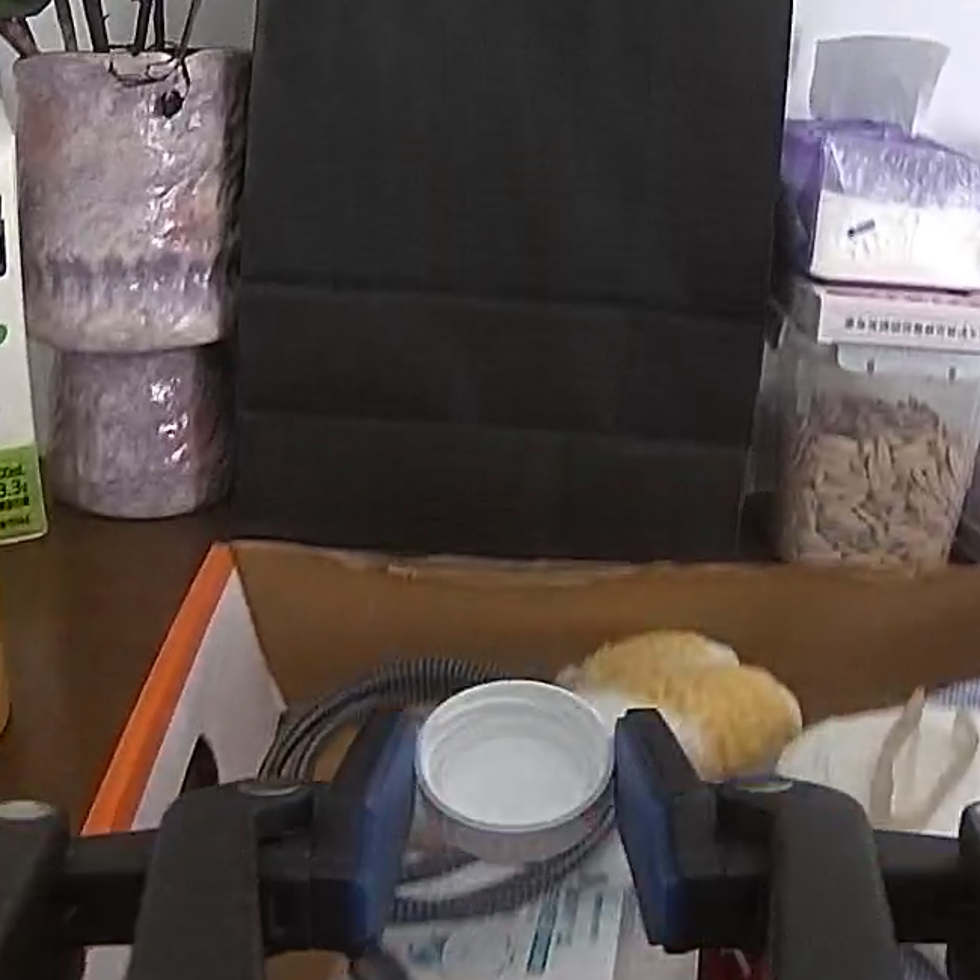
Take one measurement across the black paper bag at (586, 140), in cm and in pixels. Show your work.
Physical size ≈ 24.9 cm
Opposite edges: (249, 112), (776, 156)
Apparent size = √((776 - 249)² + (156 - 112)²) = 529 px
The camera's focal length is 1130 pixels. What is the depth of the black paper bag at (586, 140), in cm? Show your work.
Depth = focal length · physical size / apparent size = 1130 · 24.9 / 529 = 53.2 cm
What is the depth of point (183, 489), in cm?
57.8
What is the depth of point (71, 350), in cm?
53.0
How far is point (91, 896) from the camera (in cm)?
9.1
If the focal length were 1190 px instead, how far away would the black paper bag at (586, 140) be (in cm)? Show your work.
Depth = focal length · physical size / apparent size = 1190 · 24.9 / 529 = 56.0 cm
